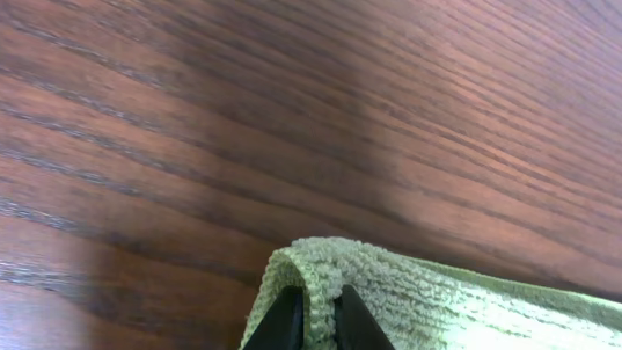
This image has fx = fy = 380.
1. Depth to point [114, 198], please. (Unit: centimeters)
Approx. 10.3 centimeters.
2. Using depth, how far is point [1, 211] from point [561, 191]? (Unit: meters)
Approx. 0.223 meters.
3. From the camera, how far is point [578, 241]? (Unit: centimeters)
Approx. 18.8 centimeters.
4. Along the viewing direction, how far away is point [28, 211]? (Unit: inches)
Approx. 3.7 inches.
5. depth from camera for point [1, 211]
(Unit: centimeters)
Approx. 9.2 centimeters.
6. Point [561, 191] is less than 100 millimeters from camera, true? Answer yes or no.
No.
